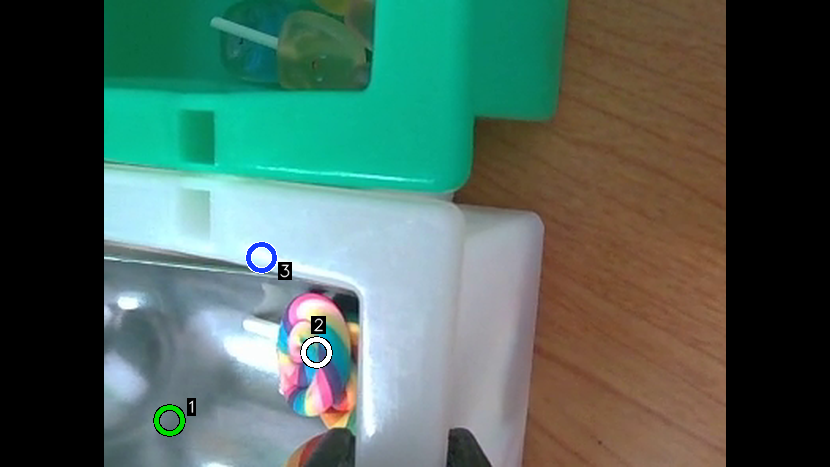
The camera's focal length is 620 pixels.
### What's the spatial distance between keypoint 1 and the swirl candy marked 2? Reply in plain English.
It's about 2.0 in.

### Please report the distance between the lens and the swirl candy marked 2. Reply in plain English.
4.3 in from the camera.

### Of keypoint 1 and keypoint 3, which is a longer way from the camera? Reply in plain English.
It would be keypoint 1.

